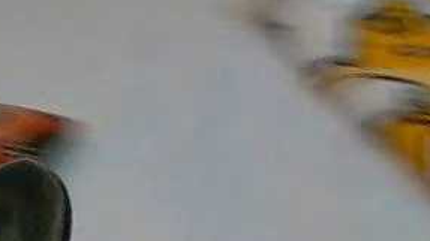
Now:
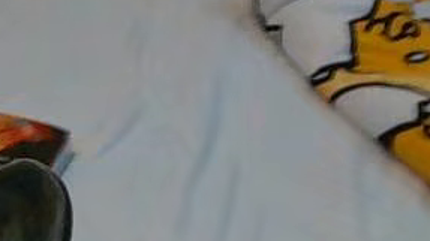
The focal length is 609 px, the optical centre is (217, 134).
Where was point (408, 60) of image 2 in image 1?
[404, 54]
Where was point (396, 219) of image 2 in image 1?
[380, 200]
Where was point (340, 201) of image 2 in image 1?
[329, 184]
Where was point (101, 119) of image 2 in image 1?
[109, 111]
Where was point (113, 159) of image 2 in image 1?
[117, 147]
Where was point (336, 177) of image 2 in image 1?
[327, 162]
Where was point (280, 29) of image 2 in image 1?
[284, 27]
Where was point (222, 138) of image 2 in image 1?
[221, 128]
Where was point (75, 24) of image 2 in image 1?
[91, 27]
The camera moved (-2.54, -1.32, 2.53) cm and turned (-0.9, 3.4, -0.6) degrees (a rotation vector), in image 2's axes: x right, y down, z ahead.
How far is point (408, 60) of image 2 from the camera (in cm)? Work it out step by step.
In image 1: (404, 54)
Lens distortion: small
With the camera's turn undone = (404, 54) rotated by (0.9, -3.4, 0.6) degrees = (366, 47)
Disparity in x = 366 - 408 = -42 px
Pixels from centre = 366 - 217 = 149 px
Depth = (focal length · move right - pixels from centre · move ahead) / disparity = (609 · (-2.54) - 149 · 2.53) / (-42) = (-1546.86 - 376.97) / (-42) = -1923.83 / (-42) = 45.8 cm
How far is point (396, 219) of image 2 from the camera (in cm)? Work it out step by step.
In image 1: (380, 200)
Lens distortion: small
With the camera's turn undone = (380, 200) rotated by (0.9, -3.4, 0.6) degrees = (341, 191)
Disparity in x = 341 - 396 = -55 px
Pixels from centre = 341 - 217 = 124 px
Depth = (focal length · move right - pixels from centre · move ahead) / disparity = (609 · (-2.54) - 124 · 2.53) / (-55) = (-1546.86 - 313.72) / (-55) = -1860.58 / (-55) = 33.8 cm
